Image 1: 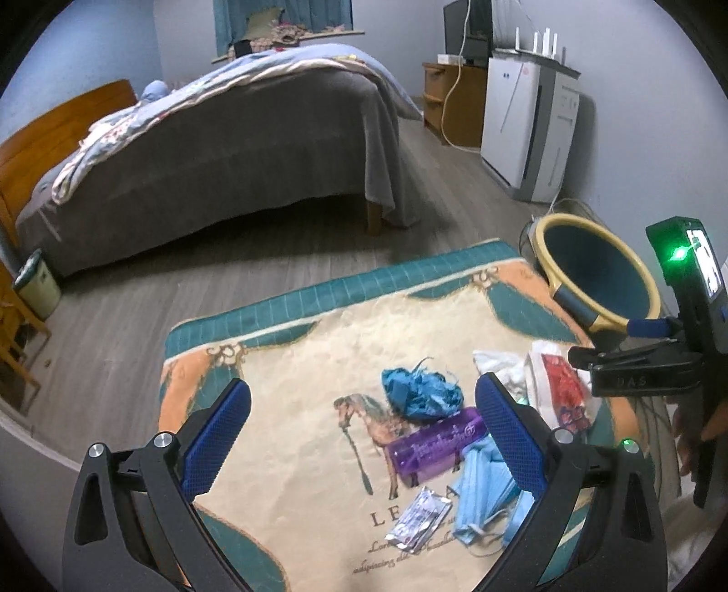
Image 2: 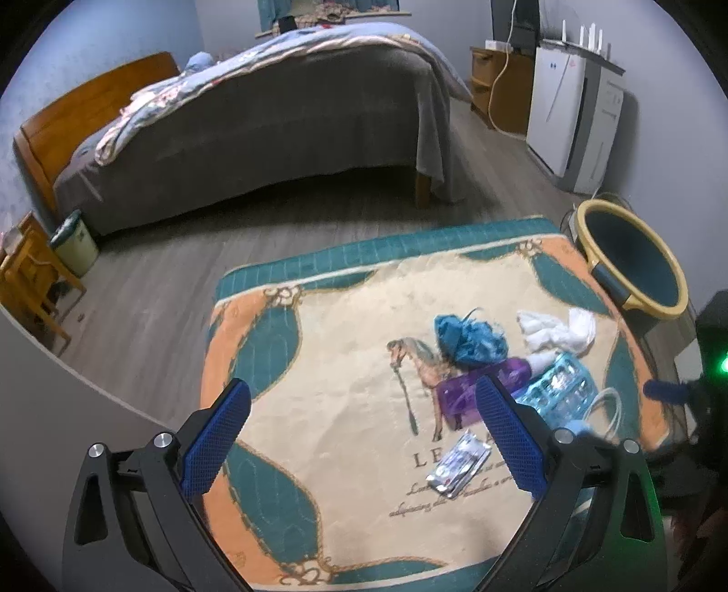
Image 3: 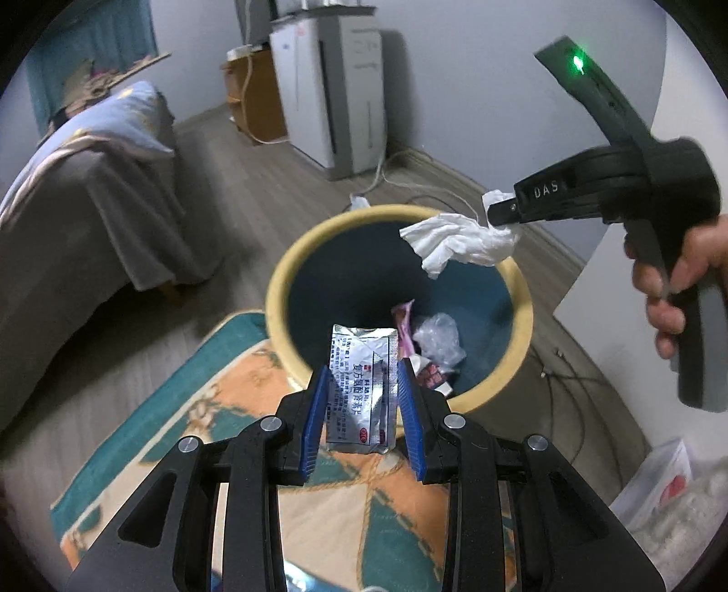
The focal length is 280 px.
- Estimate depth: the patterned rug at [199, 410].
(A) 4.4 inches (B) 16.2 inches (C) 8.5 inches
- (C)
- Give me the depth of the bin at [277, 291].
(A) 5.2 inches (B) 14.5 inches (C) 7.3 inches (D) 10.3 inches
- (D)
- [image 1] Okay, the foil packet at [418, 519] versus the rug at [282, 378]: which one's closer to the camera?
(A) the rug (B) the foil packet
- (B)
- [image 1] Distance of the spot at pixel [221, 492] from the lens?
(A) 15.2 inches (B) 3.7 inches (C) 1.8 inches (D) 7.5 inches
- (D)
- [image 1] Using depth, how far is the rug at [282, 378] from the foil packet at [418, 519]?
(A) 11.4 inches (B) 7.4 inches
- (B)
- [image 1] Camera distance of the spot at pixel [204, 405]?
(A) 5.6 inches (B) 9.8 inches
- (B)
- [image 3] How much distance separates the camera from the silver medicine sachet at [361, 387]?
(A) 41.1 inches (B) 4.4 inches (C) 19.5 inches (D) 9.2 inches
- (B)
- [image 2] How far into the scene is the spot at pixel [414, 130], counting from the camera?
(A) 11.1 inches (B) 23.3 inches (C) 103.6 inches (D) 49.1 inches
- (B)
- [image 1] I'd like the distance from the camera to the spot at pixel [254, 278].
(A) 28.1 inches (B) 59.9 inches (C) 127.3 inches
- (A)
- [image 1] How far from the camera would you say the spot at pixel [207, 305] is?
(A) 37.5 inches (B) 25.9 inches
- (B)
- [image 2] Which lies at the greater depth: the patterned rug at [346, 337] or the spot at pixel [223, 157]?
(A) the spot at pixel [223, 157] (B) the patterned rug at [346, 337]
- (A)
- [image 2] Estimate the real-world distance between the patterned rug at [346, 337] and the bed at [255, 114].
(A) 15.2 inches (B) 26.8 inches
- (B)
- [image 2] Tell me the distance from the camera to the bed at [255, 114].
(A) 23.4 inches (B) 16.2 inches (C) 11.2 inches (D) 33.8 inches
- (A)
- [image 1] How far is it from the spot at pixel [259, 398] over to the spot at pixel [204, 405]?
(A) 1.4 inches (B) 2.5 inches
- (B)
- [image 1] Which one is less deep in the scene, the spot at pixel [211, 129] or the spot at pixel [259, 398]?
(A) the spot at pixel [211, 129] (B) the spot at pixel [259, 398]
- (B)
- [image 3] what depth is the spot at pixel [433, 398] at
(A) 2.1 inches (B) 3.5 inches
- (B)
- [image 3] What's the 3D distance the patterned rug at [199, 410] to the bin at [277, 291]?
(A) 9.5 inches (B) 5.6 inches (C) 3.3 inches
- (B)
